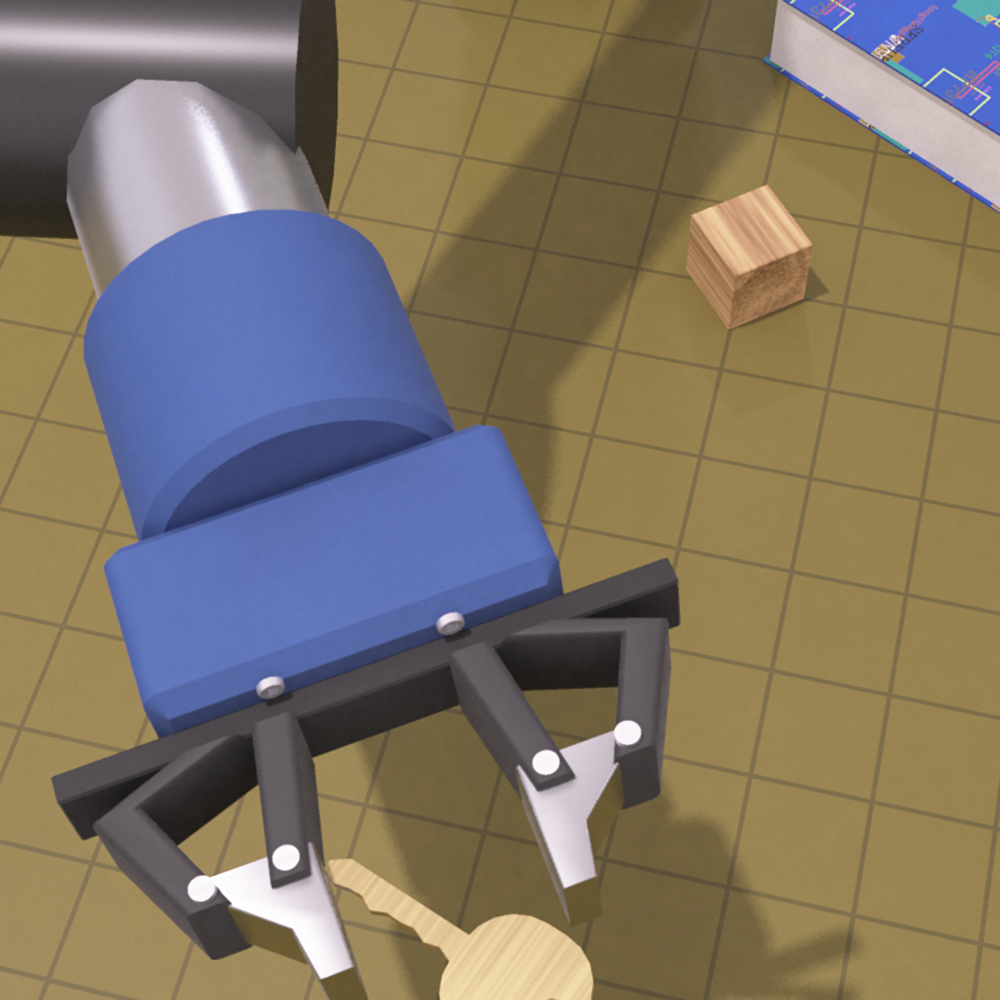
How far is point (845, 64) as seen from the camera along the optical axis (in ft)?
2.23

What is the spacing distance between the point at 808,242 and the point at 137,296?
0.928 ft

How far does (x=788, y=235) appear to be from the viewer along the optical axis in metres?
0.63

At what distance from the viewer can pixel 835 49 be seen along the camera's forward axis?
0.68m

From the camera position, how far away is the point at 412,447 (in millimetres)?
393

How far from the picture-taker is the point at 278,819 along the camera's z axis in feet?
1.16

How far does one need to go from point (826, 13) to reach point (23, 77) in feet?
1.05

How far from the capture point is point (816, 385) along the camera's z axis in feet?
2.08

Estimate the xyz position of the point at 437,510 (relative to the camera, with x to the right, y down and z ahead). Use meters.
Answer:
(-0.012, 0.002, 0.380)

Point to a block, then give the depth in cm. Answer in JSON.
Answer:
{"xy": [748, 256], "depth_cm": 62.5}

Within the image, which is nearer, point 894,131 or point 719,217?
point 719,217

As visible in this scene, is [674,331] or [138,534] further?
[674,331]

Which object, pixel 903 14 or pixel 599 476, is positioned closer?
pixel 599 476

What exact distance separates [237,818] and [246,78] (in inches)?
8.43

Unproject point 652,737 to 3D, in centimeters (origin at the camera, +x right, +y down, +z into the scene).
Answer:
(2.6, 4.1, 35.7)

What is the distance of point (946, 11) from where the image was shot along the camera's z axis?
67.3cm

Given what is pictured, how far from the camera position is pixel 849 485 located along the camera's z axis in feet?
2.01

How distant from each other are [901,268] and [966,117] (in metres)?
0.05
